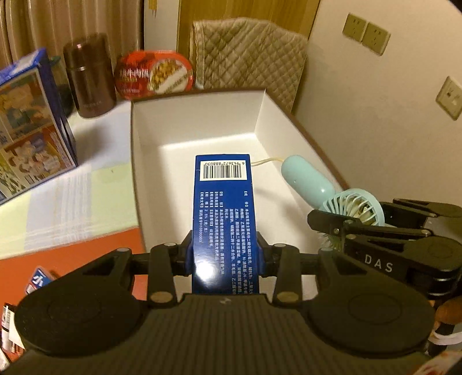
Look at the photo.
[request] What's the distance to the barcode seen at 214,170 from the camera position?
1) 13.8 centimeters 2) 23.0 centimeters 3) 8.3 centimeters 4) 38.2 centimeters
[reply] 1
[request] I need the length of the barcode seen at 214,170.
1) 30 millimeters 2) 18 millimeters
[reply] 1
